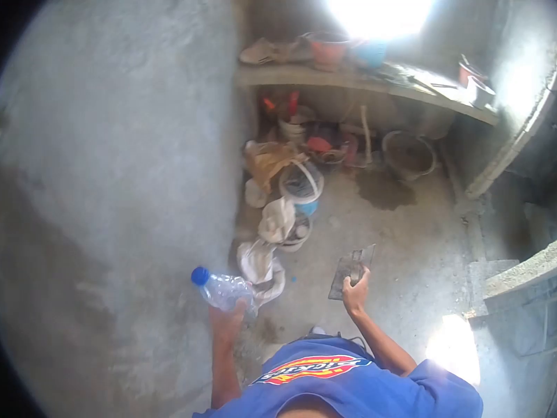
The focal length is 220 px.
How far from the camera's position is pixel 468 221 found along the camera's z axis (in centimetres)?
142.5

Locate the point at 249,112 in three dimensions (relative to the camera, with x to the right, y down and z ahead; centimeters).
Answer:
(-25.3, -79.6, 165.2)

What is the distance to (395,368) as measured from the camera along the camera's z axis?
310 millimetres

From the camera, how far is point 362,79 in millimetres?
1073

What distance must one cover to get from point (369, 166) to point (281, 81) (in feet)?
3.768

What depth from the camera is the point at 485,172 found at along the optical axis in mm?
1264

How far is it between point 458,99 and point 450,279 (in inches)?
54.70

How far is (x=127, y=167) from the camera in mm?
534

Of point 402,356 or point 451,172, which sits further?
point 451,172

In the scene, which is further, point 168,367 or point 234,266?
point 234,266

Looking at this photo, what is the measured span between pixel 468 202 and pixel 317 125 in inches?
64.36

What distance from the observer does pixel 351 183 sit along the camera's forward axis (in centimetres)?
182.8

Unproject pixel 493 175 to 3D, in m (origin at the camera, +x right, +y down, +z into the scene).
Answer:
(1.987, -0.318, 1.215)

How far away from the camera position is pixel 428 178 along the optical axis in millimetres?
1638

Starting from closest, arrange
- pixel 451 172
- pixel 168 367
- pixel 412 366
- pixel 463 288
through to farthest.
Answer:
pixel 412 366 → pixel 168 367 → pixel 463 288 → pixel 451 172

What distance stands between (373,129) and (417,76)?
0.823 metres

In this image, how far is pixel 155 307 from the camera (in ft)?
2.128

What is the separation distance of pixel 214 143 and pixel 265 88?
0.915 meters

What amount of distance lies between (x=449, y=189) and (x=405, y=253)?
87.3cm

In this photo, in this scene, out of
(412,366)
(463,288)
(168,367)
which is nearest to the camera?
(412,366)

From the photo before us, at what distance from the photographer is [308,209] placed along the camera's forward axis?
153.3cm

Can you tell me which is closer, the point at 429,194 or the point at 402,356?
the point at 402,356

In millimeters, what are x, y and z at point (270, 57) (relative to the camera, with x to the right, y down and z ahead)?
(-79, -992, 1155)
